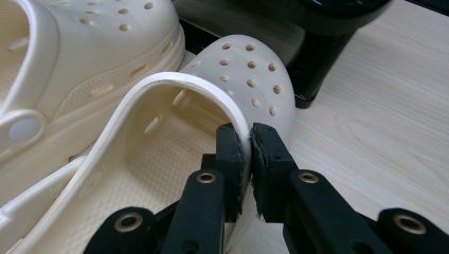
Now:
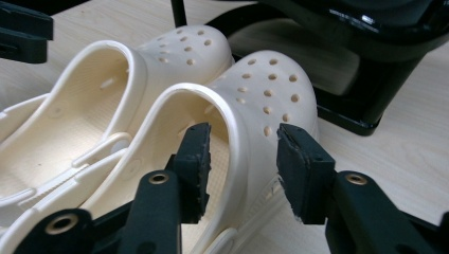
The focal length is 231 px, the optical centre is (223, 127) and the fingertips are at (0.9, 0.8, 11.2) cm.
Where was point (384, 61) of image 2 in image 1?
[321, 34]
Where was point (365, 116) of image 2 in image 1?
[305, 90]
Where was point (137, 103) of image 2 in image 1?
[47, 73]
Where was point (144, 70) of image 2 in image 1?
[55, 31]
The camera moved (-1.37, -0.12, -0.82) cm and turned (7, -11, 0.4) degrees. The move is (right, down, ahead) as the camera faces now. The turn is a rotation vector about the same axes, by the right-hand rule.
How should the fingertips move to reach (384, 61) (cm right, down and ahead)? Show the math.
Same point in image 1: (321, 34)
Lens distortion: small
Corrected for the turn = (321, 34) rotated by (-7, 11, -0.4) degrees = (372, 57)
Parallax in x = 372 - 384 = -12 px
Pixels from centre = 372 - 223 = 149 px
Depth = (focal length * move right - pixels from centre * move ahead) / parallax = (231 * (-1.37) - 149 * (-0.82)) / (-12) = (-316.47 - (-122.18)) / (-12) = -194.29 / (-12) = 16.2 cm
Right of the camera ~ 11.5 cm
Down from the camera ~ -4.7 cm
Offset = (right, down, depth) - fingertips = (11.5, -4.7, 16.2) - (0.9, 0.8, 11.2) = (10.6, -5.5, 5.0) cm
Between the fingers? no
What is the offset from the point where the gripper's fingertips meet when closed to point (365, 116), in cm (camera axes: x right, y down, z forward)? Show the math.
Same point in image 1: (305, 90)
Lens distortion: small
Corrected for the turn = (305, 90) rotated by (-7, 11, -0.4) degrees = (358, 116)
Parallax in x = 358 - 365 = -7 px, too small to triangulate
Depth by eye ~ 21.7 cm
Right of the camera ~ 13.5 cm
Down from the camera ~ -1.0 cm
Offset = (right, down, depth) - fingertips = (13.5, -1.0, 21.7) - (0.9, 0.8, 11.2) = (12.6, -1.8, 10.5) cm
Between the fingers? no
